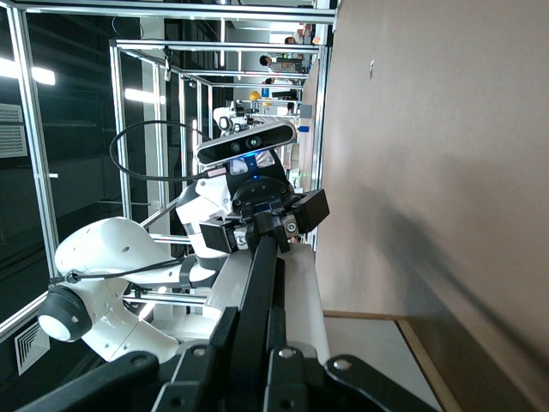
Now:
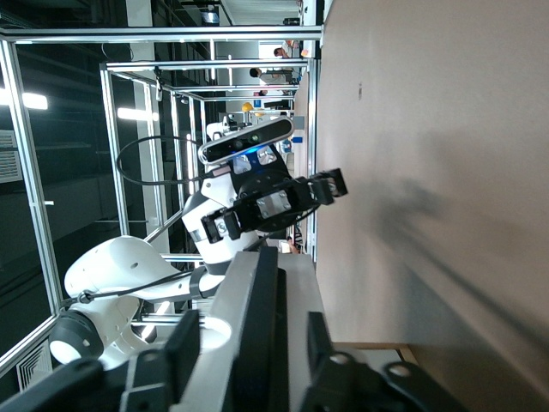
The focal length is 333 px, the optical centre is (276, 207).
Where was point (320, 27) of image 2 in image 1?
[333, 10]
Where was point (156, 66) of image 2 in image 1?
[166, 45]
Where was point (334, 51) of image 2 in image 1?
[346, 33]
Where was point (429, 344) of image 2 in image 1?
[426, 315]
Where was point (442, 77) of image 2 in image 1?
[456, 44]
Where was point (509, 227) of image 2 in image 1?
[516, 187]
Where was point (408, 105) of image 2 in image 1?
[420, 77]
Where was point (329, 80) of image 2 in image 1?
[340, 63]
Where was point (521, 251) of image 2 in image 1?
[526, 209]
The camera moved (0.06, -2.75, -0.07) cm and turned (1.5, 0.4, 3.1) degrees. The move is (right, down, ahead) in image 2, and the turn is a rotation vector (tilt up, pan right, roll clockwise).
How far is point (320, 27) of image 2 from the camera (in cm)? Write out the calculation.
Same point in image 1: (333, 10)
Lens distortion: small
With the camera's turn undone = (333, 10) rotated by (-1.5, -0.4, -3.1) degrees = (319, 19)
Shift in y = 19 - 27 = -8 px, too small to triangulate
Depth ≈ 119.7 cm
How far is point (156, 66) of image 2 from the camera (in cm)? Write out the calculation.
Same point in image 1: (166, 45)
Lens distortion: small
With the camera's turn undone = (166, 45) rotated by (-1.5, -0.4, -3.1) degrees = (156, 61)
Shift in y = 61 - 66 = -5 px, too small to triangulate
Depth ≈ 188.8 cm
